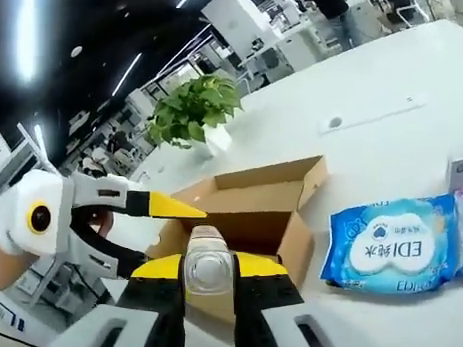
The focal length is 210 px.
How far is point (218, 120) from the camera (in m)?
0.708
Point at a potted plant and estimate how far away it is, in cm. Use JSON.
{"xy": [189, 117], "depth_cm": 69.8}
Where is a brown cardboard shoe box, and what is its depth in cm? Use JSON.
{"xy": [282, 188], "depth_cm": 39.9}
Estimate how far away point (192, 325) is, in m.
0.284
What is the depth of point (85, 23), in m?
2.237
